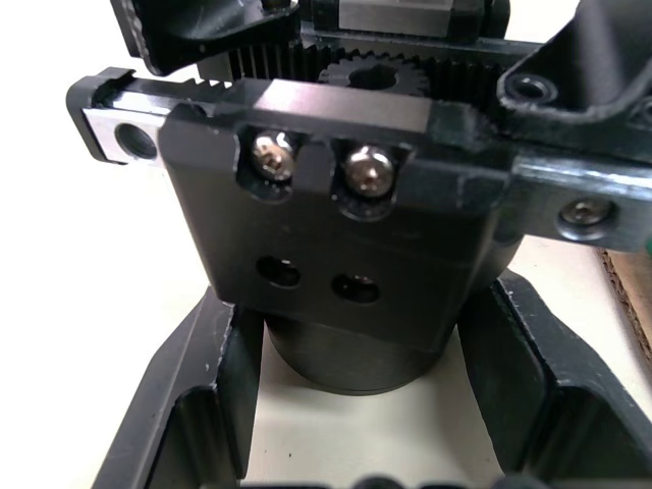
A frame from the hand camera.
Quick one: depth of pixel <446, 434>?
about 8 cm
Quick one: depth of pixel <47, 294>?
about 11 cm
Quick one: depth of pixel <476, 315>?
about 8 cm
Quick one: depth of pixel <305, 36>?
about 7 cm
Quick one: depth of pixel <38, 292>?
about 11 cm
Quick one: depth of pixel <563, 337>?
about 6 cm
